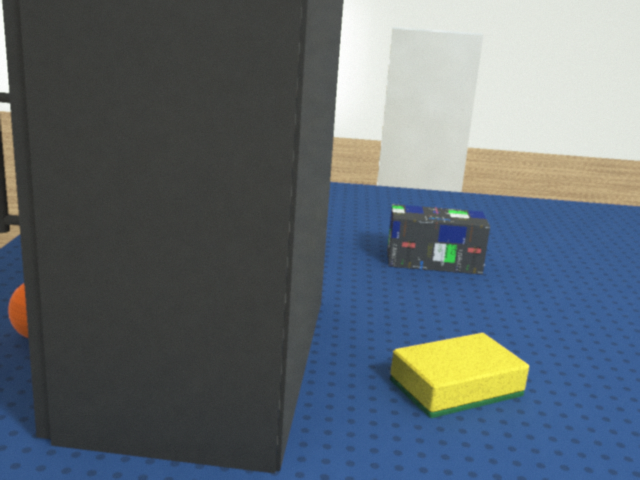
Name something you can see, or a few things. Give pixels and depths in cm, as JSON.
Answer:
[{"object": "sponge", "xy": [458, 374], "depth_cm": 67.1}]

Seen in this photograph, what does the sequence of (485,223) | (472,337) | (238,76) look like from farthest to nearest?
(485,223), (472,337), (238,76)

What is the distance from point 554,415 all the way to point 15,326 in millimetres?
535

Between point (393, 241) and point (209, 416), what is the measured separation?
48.8 cm

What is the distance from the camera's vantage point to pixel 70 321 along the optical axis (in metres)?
0.55

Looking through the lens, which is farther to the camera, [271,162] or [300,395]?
[300,395]

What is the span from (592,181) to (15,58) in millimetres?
4577

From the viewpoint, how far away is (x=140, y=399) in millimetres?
564

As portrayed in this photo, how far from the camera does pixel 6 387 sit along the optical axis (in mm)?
663

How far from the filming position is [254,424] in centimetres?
56.1

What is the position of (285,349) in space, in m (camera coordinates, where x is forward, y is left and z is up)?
(0.539, 0.026, -0.082)

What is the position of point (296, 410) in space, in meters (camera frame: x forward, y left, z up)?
(0.659, 0.021, -0.156)

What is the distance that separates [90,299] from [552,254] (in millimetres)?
768

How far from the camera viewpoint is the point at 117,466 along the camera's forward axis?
1.869 feet

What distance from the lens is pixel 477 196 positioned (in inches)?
54.10

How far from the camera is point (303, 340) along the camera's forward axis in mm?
675

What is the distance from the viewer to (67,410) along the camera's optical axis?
22.62 inches

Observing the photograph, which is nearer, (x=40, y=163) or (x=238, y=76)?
(x=238, y=76)
